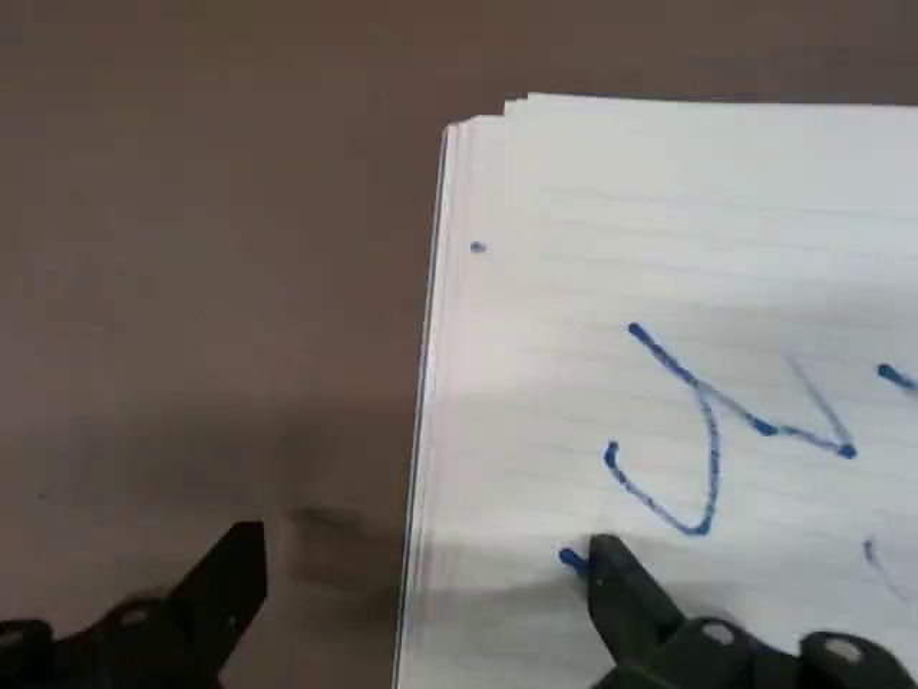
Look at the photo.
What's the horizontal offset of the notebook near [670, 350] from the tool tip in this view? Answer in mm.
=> 60 mm to the right.
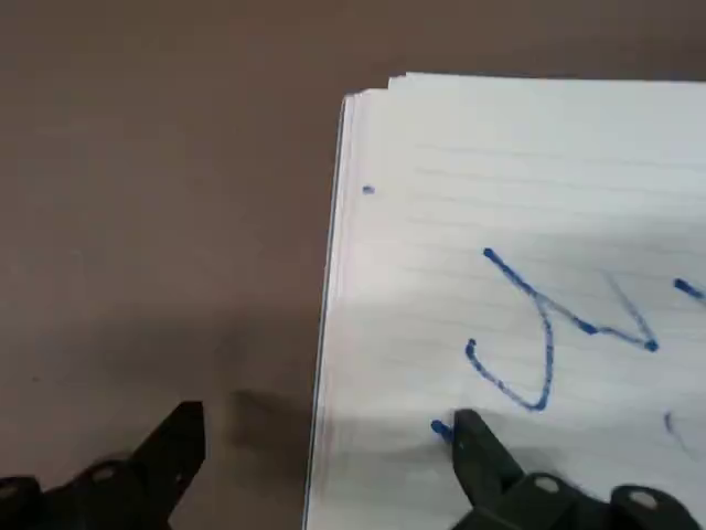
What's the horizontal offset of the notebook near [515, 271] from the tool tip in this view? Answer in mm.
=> 60 mm to the right.
